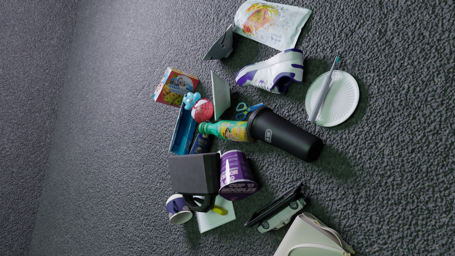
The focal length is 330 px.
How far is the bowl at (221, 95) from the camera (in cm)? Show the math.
Opposite edges: (212, 70), (216, 120)
Real size across the view ≈ 17.6 cm
Size in the image = sqrt((216 - 212)^2 + (120 - 70)^2) = 50 px
Distance = focal length * real size / size in the image = 330 * 17.6 / 50 = 116.2 cm
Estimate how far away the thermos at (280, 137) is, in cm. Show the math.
Opposite edges: (249, 116), (318, 156)
Real size across the view ≈ 22.8 cm
Size in the image = sqrt((318 - 249)^2 + (156 - 116)^2) = 80 px
Distance = focal length * real size / size in the image = 330 * 22.8 / 80 = 94.0 cm
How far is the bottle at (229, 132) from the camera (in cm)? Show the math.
Opposite edges: (197, 128), (247, 131)
Real size across the view ≈ 16.7 cm
Size in the image = sqrt((247 - 197)^2 + (131 - 128)^2) = 50 px
Distance = focal length * real size / size in the image = 330 * 16.7 / 50 = 110.2 cm
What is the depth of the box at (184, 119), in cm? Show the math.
Opposite edges: (195, 93), (178, 155)
Real size across the view ≈ 25.5 cm
Size in the image = sqrt((195 - 178)^2 + (155 - 93)^2) = 64 px
Distance = focal length * real size / size in the image = 330 * 25.5 / 64 = 131.5 cm
